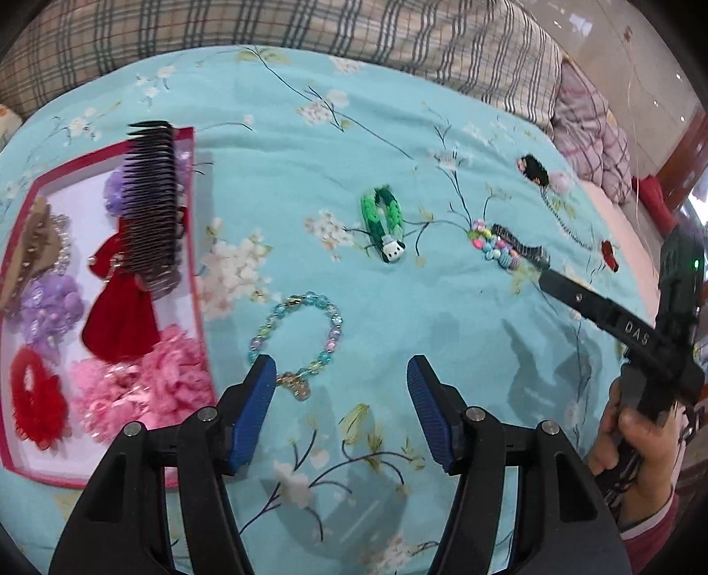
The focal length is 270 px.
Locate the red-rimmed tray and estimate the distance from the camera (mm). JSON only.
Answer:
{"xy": [171, 308], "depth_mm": 160}

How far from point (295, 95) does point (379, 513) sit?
1.380 ft

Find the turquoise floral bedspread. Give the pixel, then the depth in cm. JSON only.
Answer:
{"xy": [442, 133], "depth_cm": 32.1}

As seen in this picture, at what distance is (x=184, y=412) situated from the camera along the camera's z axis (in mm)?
108

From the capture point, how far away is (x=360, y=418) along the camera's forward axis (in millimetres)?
158

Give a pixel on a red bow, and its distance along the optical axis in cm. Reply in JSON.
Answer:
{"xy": [119, 318], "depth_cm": 11.8}

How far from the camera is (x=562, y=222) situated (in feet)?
1.053

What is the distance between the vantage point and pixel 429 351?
19.4 centimetres

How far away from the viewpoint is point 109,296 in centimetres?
12.0

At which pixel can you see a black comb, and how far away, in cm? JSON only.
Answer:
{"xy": [150, 208], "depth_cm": 15.5}

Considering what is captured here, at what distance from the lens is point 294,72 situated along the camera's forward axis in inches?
11.06

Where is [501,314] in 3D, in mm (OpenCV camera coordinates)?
(146, 23, 217)

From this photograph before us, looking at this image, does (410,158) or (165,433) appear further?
(410,158)

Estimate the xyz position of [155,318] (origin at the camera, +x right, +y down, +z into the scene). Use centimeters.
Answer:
(-10.6, 1.7, 13.0)

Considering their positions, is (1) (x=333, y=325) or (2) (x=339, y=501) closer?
(2) (x=339, y=501)

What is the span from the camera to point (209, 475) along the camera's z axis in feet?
0.165

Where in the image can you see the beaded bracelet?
(296, 340)

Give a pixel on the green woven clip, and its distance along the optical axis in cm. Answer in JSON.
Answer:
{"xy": [382, 220], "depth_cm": 25.1}

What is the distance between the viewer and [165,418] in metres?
0.102

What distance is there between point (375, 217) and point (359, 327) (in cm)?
11.1

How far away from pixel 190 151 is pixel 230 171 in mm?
46

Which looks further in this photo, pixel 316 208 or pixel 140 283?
pixel 316 208

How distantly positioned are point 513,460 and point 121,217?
0.889ft
